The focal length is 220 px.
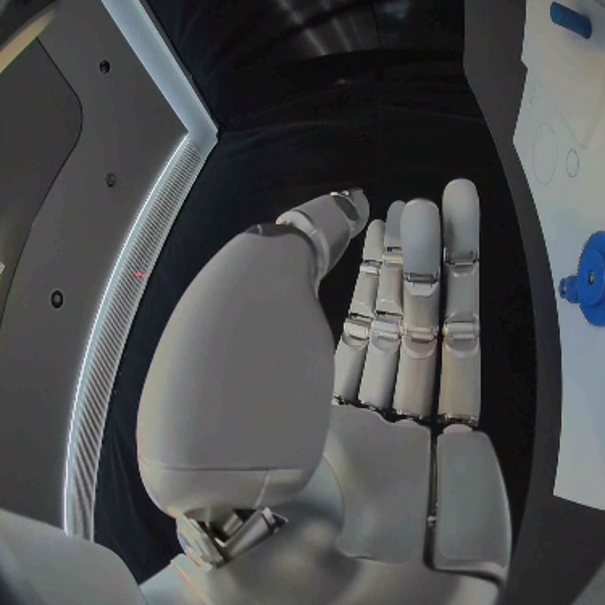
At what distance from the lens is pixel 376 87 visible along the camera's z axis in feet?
2.687

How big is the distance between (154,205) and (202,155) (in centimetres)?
45.6

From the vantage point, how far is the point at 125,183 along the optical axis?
39.66 inches

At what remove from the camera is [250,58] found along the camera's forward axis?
97.0cm

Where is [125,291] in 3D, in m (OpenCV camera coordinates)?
(-1.071, -0.030, 1.075)

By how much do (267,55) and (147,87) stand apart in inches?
32.81

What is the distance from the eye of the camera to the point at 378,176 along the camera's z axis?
703mm

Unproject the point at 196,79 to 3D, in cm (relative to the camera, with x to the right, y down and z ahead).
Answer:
(-79.3, -125.3, 113.4)

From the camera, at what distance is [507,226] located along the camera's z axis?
45.0 cm

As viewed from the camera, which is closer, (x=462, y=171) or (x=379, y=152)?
(x=462, y=171)

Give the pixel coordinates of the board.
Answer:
(586, 97)

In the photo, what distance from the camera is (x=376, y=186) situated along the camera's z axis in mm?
697

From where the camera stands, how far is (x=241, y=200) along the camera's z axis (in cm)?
99.2

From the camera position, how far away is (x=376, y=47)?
0.747 meters

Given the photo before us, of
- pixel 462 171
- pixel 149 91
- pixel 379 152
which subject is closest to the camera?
pixel 462 171

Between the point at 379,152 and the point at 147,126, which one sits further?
the point at 147,126

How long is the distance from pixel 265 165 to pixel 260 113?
1.541 feet

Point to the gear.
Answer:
(602, 271)

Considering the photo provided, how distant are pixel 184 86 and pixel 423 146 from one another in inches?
62.21
